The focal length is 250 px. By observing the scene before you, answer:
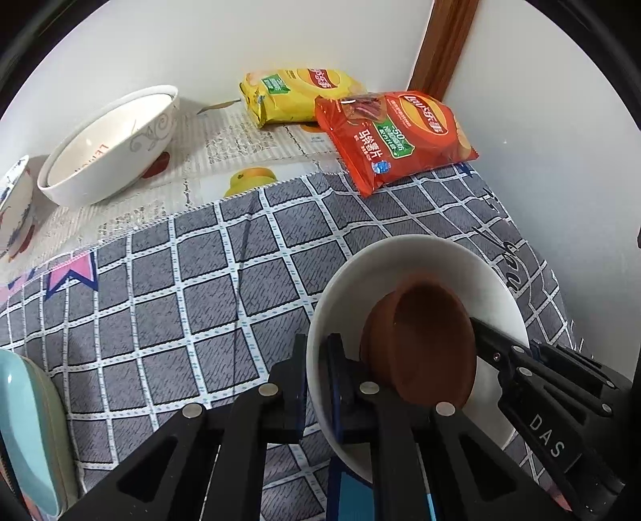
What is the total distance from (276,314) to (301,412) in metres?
0.09

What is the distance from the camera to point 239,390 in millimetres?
133

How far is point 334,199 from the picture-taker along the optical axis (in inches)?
7.79

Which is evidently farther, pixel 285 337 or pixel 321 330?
pixel 285 337

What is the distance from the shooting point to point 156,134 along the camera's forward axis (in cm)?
16.3

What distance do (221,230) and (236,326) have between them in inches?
2.95

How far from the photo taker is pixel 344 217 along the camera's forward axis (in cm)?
19.2

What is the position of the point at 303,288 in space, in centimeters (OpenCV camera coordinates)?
(-0.9, 0.6, 16.6)

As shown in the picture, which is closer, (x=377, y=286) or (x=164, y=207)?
(x=377, y=286)

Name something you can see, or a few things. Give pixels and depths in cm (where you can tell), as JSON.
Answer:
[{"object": "large white patterned bowl", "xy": [108, 144]}, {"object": "smaller painted bowl", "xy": [14, 209]}, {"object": "small brown bowl", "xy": [429, 341], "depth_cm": 12.1}, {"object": "red crisp bag", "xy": [397, 136], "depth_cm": 19.3}, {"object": "wooden post", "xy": [445, 44]}, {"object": "pale blue dish", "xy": [28, 433]}]

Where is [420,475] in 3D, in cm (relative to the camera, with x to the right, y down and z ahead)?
(2.4, 4.6, 4.1)

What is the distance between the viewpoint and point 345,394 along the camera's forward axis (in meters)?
0.07

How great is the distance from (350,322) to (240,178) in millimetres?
160

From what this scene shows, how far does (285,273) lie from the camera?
169 millimetres

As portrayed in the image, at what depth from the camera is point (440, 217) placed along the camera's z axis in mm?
217

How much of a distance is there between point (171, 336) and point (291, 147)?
218 mm

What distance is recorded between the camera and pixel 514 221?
33.7 cm

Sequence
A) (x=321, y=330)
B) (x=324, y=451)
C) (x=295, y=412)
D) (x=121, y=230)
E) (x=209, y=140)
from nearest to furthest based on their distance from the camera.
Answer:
(x=295, y=412) < (x=321, y=330) < (x=324, y=451) < (x=121, y=230) < (x=209, y=140)
